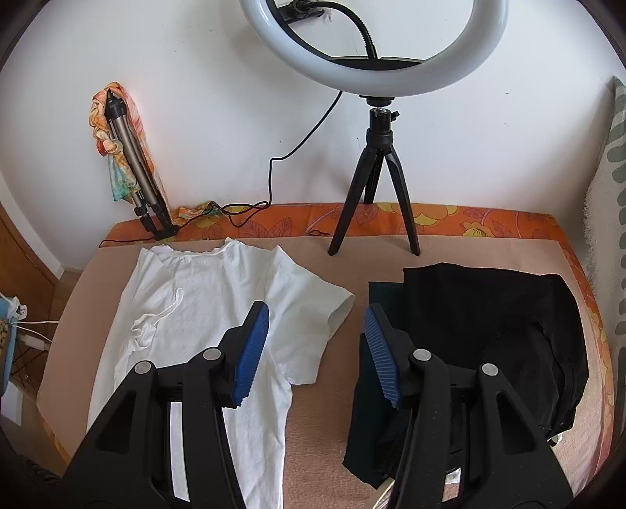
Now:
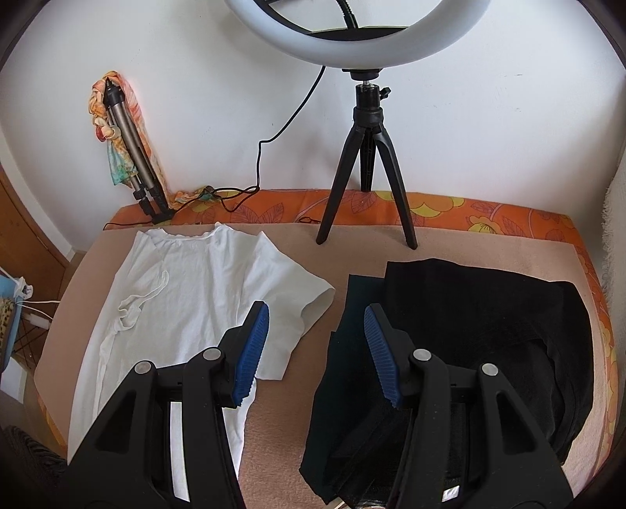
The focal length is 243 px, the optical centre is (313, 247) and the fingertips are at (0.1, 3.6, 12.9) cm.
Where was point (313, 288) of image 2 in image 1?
[335, 297]
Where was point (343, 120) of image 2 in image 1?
[349, 139]
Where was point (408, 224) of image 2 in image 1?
[412, 232]
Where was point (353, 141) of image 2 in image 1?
[366, 160]
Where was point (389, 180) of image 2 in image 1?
[397, 195]
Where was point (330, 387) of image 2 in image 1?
[368, 382]
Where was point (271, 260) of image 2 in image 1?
[291, 273]
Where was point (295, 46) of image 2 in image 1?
[315, 70]
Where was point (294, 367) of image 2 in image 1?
[326, 371]
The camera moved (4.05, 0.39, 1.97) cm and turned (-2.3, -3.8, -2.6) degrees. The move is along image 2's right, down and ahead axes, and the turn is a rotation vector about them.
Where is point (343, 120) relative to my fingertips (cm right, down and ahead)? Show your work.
Same point in image 1: (349, 139)
Lens distortion: noticeable, but triangulation still works here
Without the rotation = (349, 139) rotated by (2.3, 3.8, 2.6) degrees = (372, 128)
Shift in x = 372 - 343 = 29 px
Pixels from centre = 372 - 313 = 59 px
Depth = (focal length * move right - pixels from centre * move ahead) / shift = (243 * 4.05 - 59 * 1.97) / 29 = (984.15 - 116.23) / 29 = 867.92 / 29 = 29.9 cm
Right of the camera ≈ 4.2 cm
Down from the camera ≈ -17.4 cm
From the fingertips = (right, down, depth) - fingertips = (4.2, -17.4, 29.9) - (0.1, 3.6, 12.9) = (4.1, -21.0, 17.0) cm
Is that point where the fingertips would close? no
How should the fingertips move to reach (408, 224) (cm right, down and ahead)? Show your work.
Same point in image 1: (412, 232)
Lens distortion: too large to triangulate
Depth ≈ 27.1 cm
Right of the camera ≈ 11.2 cm
Down from the camera ≈ -2.7 cm
From the fingertips = (right, down, depth) - fingertips = (11.2, -2.7, 27.1) - (0.1, 3.6, 12.9) = (11.1, -6.3, 14.2) cm
Is that point where the fingertips would close? no
